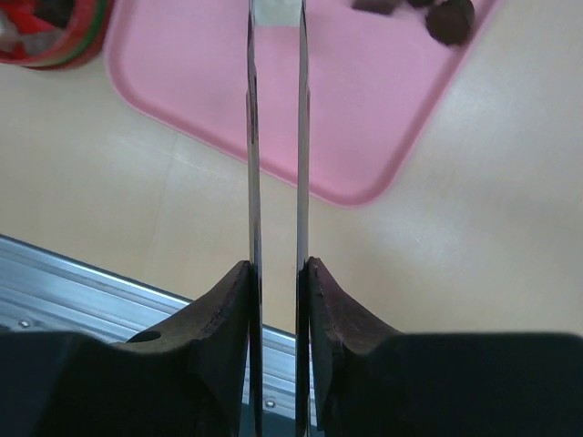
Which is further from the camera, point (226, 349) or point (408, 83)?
point (408, 83)

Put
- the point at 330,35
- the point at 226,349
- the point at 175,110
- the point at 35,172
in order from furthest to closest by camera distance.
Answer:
the point at 35,172
the point at 175,110
the point at 330,35
the point at 226,349

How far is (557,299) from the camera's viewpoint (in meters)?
0.295

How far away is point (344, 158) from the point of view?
265 mm

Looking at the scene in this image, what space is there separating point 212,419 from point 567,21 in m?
0.301

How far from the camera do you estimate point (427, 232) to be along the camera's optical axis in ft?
0.924

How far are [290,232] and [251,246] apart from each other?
0.107 feet

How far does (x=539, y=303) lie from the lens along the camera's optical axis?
0.297 metres

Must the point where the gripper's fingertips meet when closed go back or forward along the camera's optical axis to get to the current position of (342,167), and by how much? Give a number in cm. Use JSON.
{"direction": "forward", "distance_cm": 11.7}

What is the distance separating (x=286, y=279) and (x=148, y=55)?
0.648 feet

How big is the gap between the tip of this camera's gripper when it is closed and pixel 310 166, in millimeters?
134

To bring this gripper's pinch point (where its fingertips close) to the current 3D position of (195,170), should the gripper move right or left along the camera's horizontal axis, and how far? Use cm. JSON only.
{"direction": "left", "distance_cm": 7.0}

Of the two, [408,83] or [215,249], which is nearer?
[408,83]

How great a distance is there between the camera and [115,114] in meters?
0.265

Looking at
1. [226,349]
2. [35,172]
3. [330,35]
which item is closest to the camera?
[226,349]

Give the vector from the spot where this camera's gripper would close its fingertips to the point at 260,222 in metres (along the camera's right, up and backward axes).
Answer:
(-0.021, 0.018, -0.136)

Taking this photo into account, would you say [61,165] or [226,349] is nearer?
[226,349]

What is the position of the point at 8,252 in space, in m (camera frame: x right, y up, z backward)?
(-0.247, -0.027, -0.308)

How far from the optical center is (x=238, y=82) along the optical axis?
25.2 centimetres

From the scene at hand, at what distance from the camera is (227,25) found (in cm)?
24.1

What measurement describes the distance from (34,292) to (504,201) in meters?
0.404

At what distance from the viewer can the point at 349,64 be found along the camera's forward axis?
244mm

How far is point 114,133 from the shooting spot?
26.9 cm

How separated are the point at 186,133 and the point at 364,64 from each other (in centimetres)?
13.5

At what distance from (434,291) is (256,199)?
0.165 m

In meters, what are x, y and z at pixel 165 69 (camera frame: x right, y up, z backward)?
(-0.090, 0.107, -0.251)

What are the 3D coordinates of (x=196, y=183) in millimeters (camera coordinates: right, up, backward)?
(-75, 29, -279)
